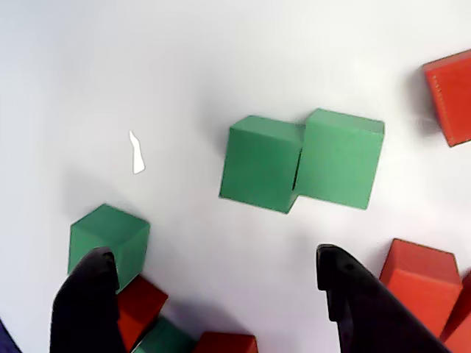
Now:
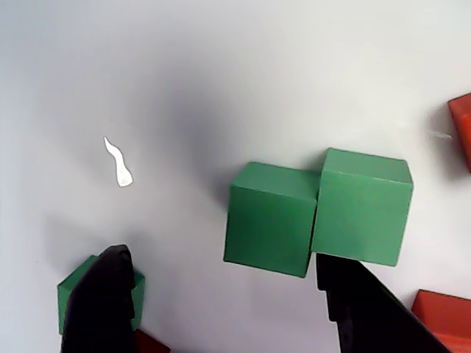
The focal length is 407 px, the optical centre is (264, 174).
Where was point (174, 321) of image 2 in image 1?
[174, 267]
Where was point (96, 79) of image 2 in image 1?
[118, 45]
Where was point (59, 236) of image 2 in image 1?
[73, 188]
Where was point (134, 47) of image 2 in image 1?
[153, 19]
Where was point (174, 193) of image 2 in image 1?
[181, 144]
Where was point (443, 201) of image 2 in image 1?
[417, 156]
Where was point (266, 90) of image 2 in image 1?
[264, 56]
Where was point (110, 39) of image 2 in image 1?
[133, 12]
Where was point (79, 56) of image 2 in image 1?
[104, 26]
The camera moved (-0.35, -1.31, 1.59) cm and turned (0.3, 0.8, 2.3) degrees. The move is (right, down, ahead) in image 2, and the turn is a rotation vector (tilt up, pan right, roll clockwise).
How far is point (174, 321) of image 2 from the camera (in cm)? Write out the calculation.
Same point in image 1: (174, 267)
Lens distortion: too large to triangulate
Depth ≈ 12.5 cm
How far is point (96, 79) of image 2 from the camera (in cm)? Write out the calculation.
Same point in image 1: (118, 45)
Lens distortion: too large to triangulate
Depth ≈ 10.7 cm
